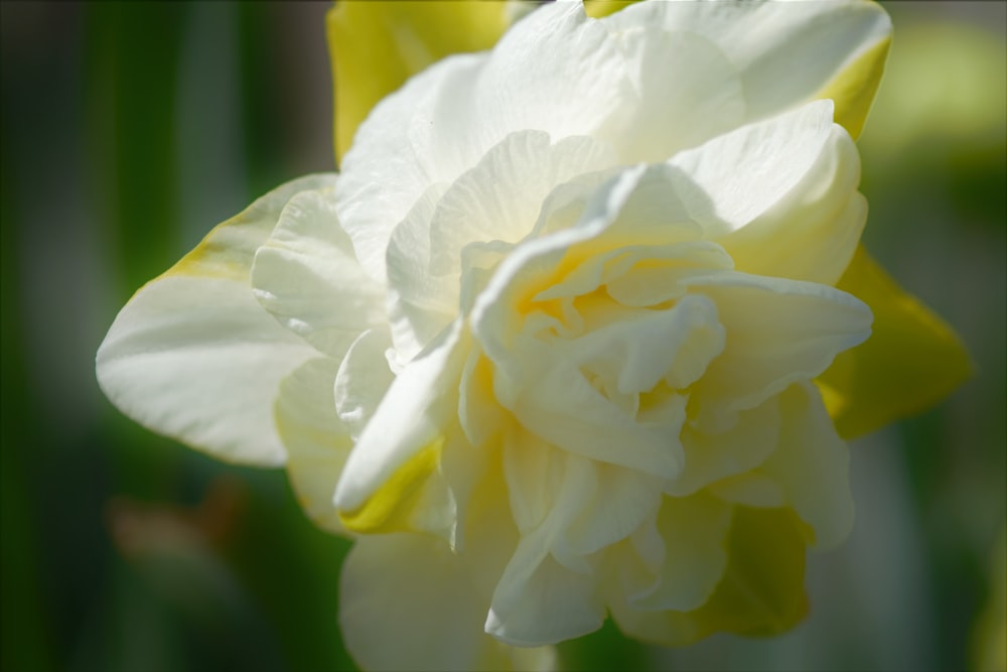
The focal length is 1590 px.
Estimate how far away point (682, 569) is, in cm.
14.4
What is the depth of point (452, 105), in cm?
13.7
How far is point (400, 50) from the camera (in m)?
0.16
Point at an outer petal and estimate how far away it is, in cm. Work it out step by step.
Pixel: (207, 345)
Edges: (179, 439), (268, 193)
Size in the image = sqrt((268 - 179)**2 + (439 - 193)**2) = 262 px
Real size ~ 2.3 cm
Distance from the camera = focal length * real size / size in the image = 1590 * 2.3 / 262 = 14.0 cm
